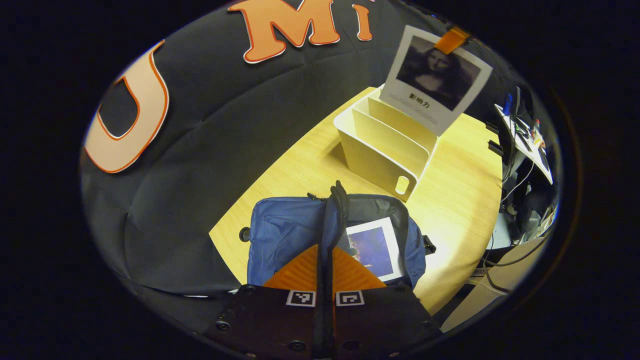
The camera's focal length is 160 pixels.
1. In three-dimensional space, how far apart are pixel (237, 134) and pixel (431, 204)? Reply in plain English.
The actual distance between pixel (237, 134) and pixel (431, 204) is close to 582 millimeters.
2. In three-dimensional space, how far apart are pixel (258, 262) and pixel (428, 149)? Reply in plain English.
The actual distance between pixel (258, 262) and pixel (428, 149) is close to 559 millimeters.
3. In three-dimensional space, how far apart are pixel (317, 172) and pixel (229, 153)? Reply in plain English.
The actual distance between pixel (317, 172) and pixel (229, 153) is close to 288 millimeters.
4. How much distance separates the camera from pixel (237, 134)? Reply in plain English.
From the lens, pixel (237, 134) is about 379 millimeters away.
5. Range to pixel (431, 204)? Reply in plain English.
From the lens, pixel (431, 204) is about 365 millimeters away.
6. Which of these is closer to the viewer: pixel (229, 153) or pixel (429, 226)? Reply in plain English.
Of pixel (229, 153) and pixel (429, 226), the camera is closer to pixel (429, 226).
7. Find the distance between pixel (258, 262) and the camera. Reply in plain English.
The z-distance from the camera to pixel (258, 262) is 300 millimeters.
